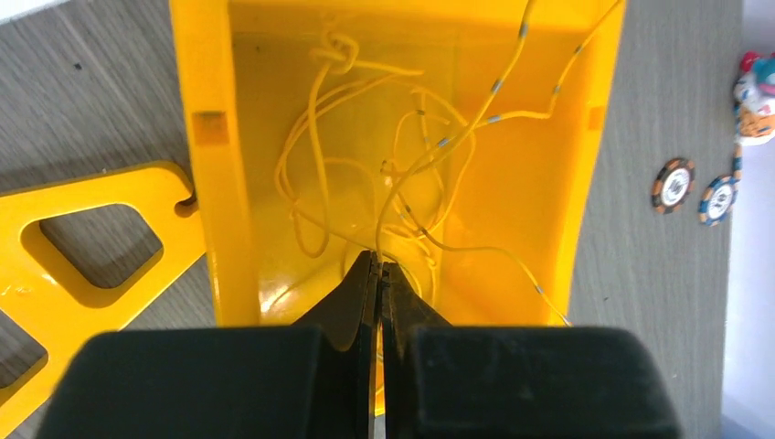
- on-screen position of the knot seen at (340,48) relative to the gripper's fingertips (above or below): above
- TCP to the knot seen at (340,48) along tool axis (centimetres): 7
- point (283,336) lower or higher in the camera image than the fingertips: lower
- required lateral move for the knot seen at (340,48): left
